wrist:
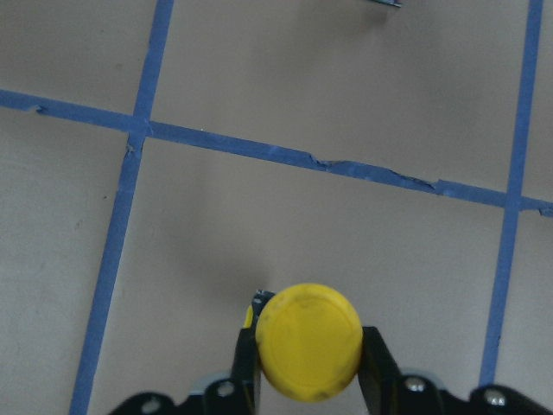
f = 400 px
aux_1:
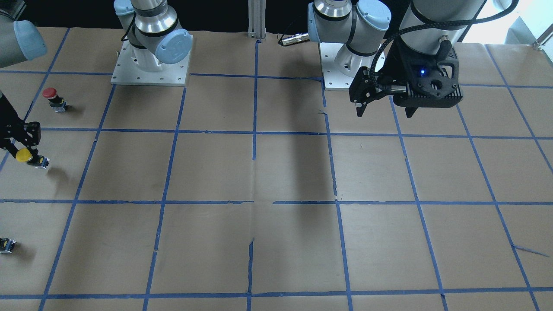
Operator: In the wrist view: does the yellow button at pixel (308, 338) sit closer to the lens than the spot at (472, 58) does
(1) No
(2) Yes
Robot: 2
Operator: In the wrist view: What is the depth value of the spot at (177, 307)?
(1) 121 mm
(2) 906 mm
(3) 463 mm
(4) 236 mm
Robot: 4
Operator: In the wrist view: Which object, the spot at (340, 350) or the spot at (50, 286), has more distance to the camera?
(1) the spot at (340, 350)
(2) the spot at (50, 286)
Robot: 2
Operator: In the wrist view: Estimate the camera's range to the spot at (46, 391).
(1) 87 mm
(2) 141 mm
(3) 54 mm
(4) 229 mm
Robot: 4
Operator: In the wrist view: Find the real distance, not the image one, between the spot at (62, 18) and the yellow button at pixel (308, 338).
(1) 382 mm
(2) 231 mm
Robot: 2
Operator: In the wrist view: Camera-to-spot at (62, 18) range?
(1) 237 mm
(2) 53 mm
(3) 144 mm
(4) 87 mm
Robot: 1
